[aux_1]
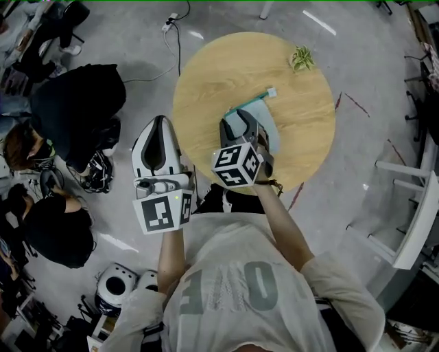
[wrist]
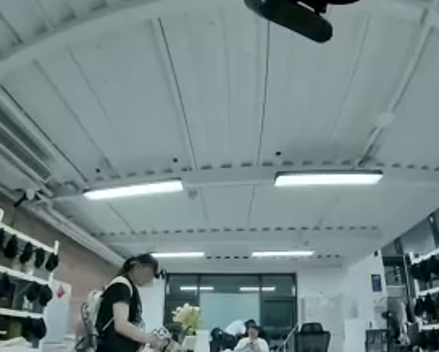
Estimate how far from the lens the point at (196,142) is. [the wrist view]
2.76 m

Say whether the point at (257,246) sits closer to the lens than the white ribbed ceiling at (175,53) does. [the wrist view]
Nope

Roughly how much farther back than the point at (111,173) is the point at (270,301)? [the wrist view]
2.10 m

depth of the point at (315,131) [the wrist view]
2.68 m

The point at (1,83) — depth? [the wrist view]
1.74 m

